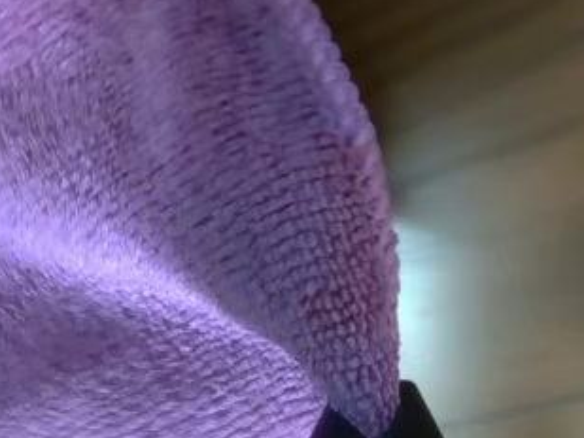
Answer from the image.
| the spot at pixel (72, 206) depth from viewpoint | 0.11 meters |
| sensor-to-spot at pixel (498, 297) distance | 0.13 meters |
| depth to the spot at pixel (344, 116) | 0.10 meters |
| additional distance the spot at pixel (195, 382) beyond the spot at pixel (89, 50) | 0.02 meters |
